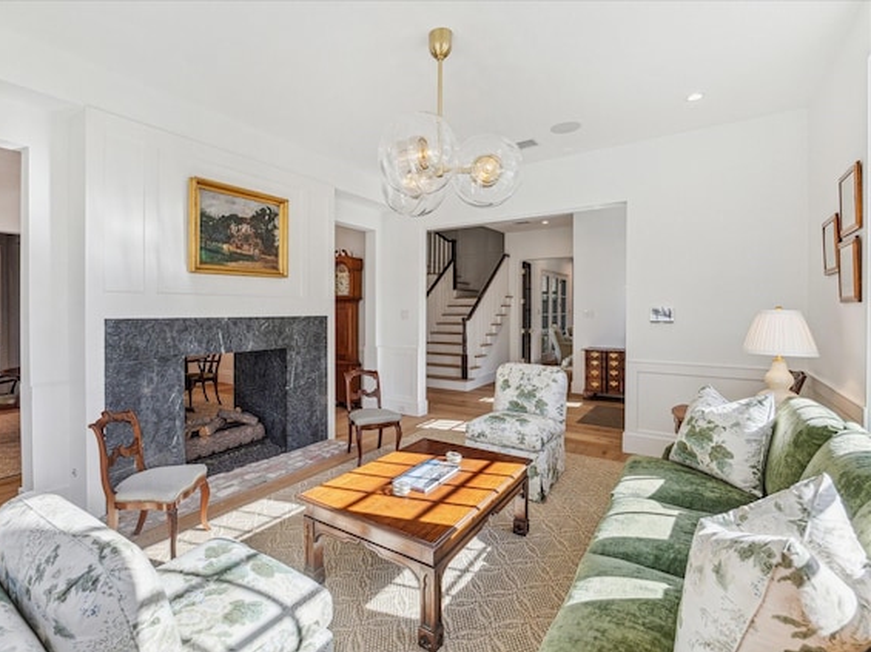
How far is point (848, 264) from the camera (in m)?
2.539
